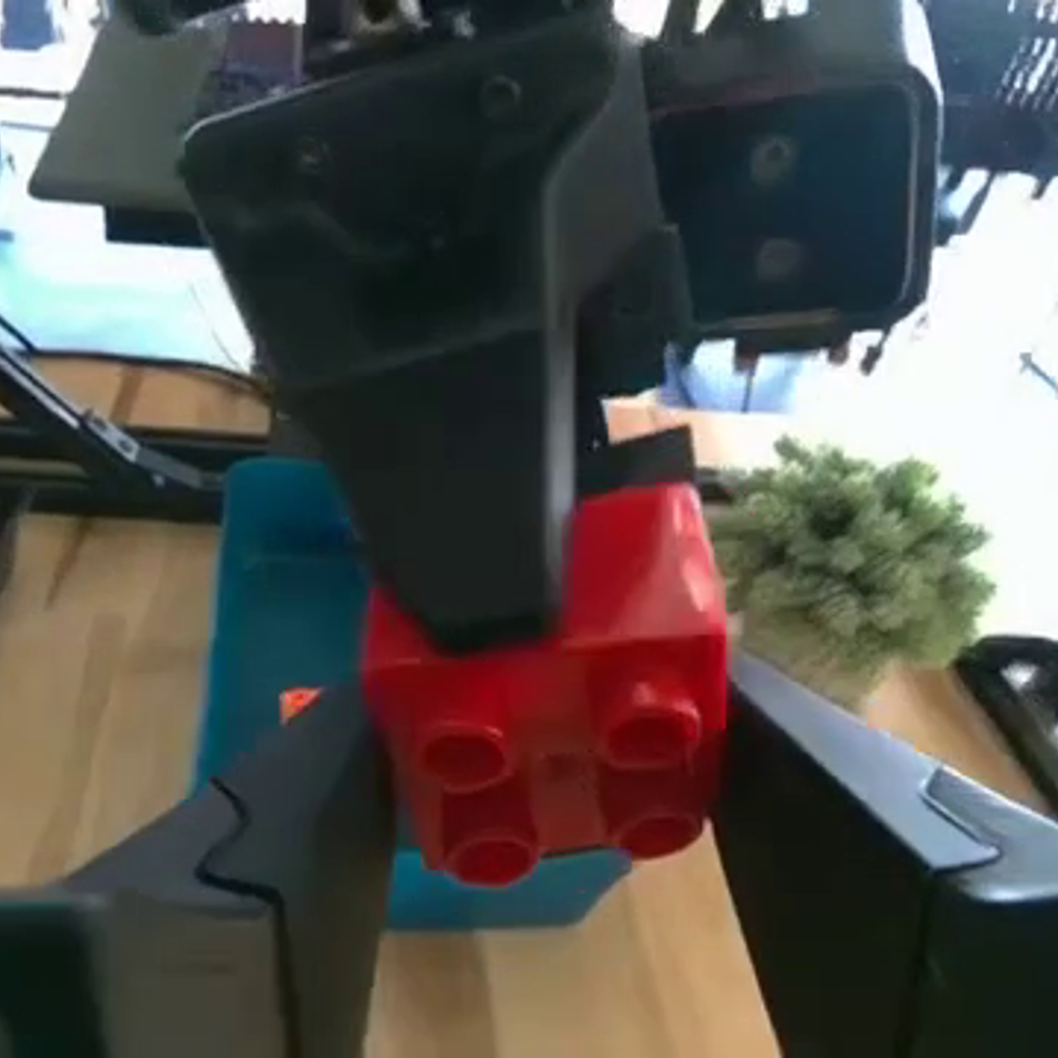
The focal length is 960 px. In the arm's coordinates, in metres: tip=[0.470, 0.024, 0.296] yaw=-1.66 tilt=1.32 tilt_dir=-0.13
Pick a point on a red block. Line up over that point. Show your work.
Red block: pixel (556, 733)
Spot straight below the gripper: (556, 694)
Gap right in the image ≈ -0.003 m
Gap up in the image ≈ -0.014 m
Image right, in the arm's axes = (cos(yaw), sin(yaw)) = (cos(-1.66), sin(-1.66)) = (-0.089, -0.996)
Image up, in the arm's axes = (-sin(yaw), cos(yaw)) = (0.996, -0.089)
Move = gap right × image right + gap up × image up = -0.003 × (-0.089, -0.996) + (-0.014) × (0.996, -0.089) = (-0.014, 0.004) m
New position = tip + move = (0.470, 0.024) + (-0.014, 0.004) = (0.456, 0.028) m
Distance to move = √((-0.014)² + 0.004²) = 0.015 m
Already lined up (within 0.02 m)? 0.015 < 0.02, so yes
